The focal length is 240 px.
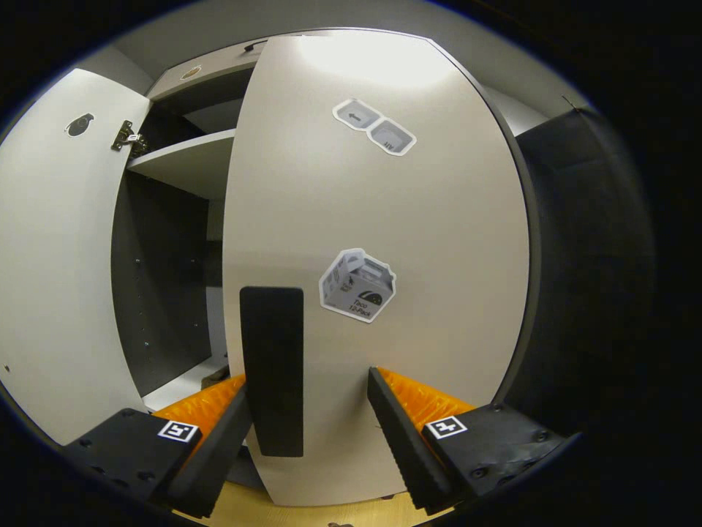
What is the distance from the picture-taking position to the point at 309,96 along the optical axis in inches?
5.51

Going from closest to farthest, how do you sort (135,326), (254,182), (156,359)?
(254,182), (135,326), (156,359)

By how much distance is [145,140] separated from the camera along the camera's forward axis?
0.21m

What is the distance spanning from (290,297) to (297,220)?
57mm

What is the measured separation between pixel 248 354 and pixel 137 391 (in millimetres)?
337

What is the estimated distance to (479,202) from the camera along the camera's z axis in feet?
0.51

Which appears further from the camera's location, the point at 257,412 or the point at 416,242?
the point at 416,242

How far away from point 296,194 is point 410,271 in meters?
0.09

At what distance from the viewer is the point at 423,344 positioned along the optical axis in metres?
0.15

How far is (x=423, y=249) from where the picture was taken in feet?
0.49

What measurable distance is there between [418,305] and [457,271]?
39mm

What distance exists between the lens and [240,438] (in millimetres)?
75

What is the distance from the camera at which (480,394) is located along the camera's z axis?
15.9 cm

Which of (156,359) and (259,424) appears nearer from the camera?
(259,424)

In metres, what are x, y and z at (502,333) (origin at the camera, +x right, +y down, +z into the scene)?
(0.132, 0.064, 0.159)

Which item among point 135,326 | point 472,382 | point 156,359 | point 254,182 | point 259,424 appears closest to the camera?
point 259,424

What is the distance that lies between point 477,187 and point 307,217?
134 mm

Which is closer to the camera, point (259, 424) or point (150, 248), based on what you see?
point (259, 424)

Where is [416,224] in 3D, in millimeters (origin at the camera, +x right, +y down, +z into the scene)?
(44, -29, 148)

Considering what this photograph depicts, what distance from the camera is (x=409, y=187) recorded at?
0.15 meters

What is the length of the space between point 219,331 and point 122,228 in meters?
0.37

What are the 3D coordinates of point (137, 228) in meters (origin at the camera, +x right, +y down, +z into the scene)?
(-0.330, -0.069, 0.248)

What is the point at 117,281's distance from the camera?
7.99 inches
